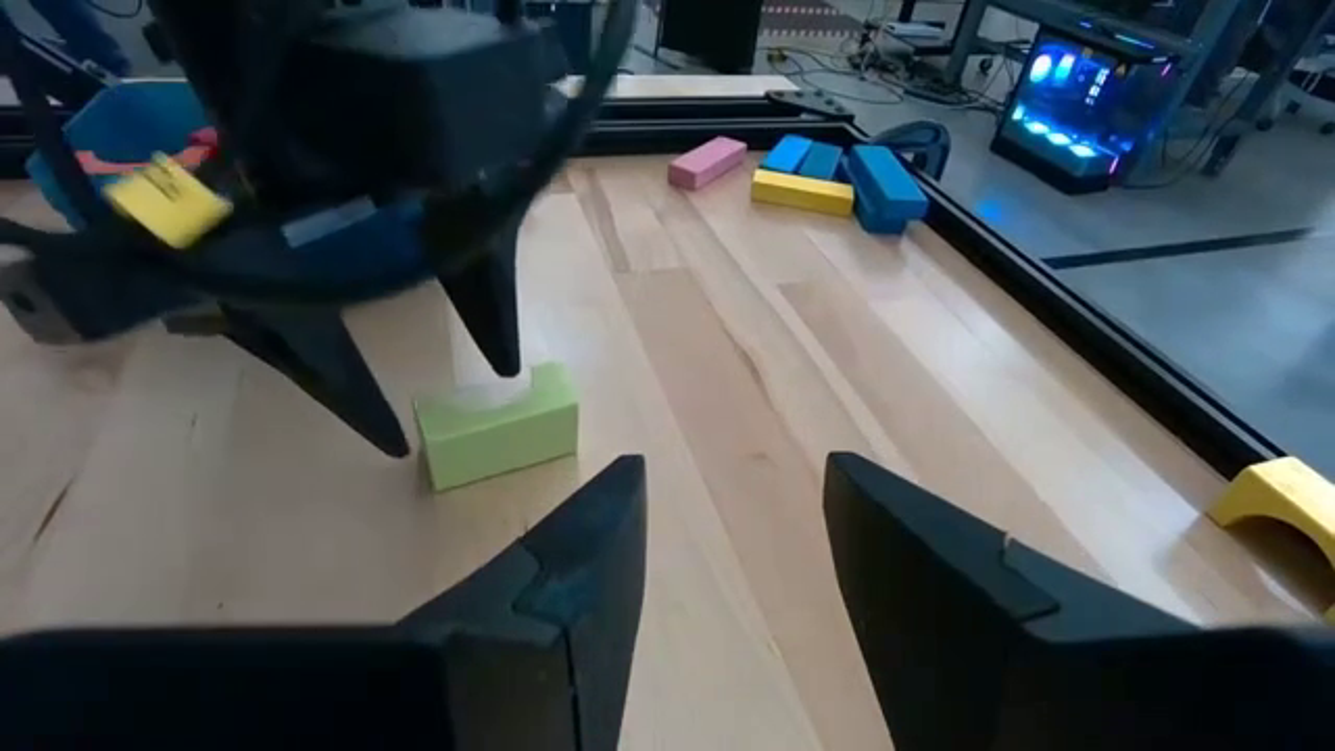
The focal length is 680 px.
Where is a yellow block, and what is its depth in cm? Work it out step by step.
Pixel: (781, 188)
Endpoints: (754, 184), (851, 201)
Size in pixels = sqrt((851 - 754)^2 + (201 - 184)^2) = 98 px
Physical size ≈ 6.9 cm
Depth = focal length * physical size / size in pixels = 680 * 6.9 / 98 = 47.9 cm
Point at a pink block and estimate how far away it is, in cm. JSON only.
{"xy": [697, 167], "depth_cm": 48.8}
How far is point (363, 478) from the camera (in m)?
0.266
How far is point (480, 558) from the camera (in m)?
0.244
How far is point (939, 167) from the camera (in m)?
0.565
